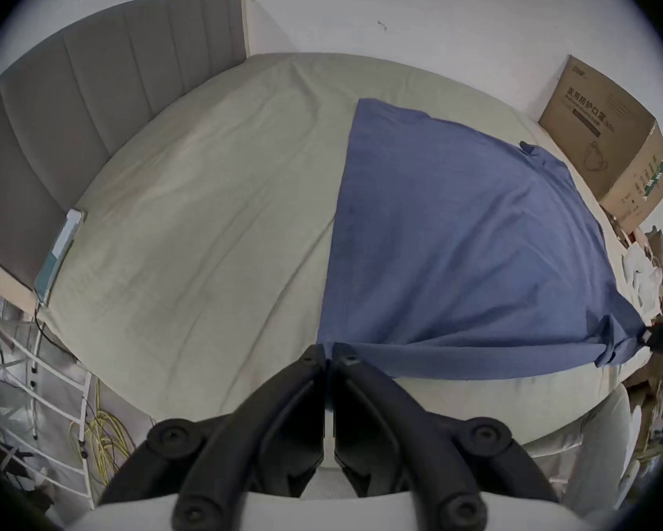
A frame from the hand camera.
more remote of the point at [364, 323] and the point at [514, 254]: The point at [514, 254]
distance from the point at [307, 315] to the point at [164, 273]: 150 millimeters
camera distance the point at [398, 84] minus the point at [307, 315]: 287 millimeters
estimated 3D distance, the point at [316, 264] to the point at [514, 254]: 243 millimeters
